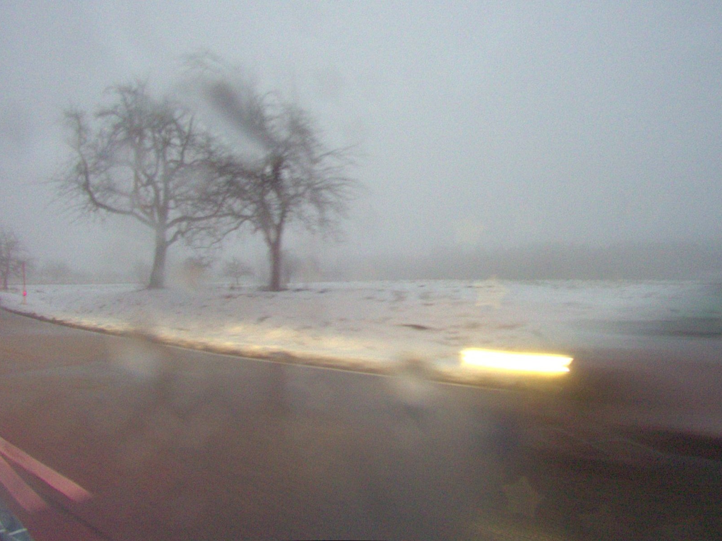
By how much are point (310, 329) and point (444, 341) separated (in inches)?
147

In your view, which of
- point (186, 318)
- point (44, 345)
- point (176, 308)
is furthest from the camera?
point (176, 308)

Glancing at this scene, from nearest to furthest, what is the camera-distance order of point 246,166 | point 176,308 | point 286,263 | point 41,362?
point 246,166, point 41,362, point 176,308, point 286,263

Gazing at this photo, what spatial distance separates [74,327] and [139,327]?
226 cm

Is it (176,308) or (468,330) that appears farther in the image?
(176,308)

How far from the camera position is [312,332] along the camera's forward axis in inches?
456

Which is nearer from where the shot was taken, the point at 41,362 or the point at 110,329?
the point at 41,362

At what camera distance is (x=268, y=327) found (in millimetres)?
12587

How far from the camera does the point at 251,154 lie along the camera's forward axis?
2.33 meters

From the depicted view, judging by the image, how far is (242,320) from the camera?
13.7 meters

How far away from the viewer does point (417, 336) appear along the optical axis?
10.1 m

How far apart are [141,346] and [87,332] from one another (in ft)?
14.0

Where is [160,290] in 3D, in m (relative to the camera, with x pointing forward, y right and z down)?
(20.99, -9.54, 0.91)

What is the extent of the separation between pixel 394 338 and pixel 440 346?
1183mm

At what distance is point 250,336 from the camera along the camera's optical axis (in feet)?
40.9

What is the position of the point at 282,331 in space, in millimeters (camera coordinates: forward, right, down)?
(12117, -2115, 1601)

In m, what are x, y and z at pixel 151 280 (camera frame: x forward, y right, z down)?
(20.99, -9.98, 0.45)

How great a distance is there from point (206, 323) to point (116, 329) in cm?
261

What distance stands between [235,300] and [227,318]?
137 cm

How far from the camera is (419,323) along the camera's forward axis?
1037 centimetres

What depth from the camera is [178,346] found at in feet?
33.7

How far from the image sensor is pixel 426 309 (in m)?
10.7

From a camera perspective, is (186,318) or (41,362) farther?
(186,318)
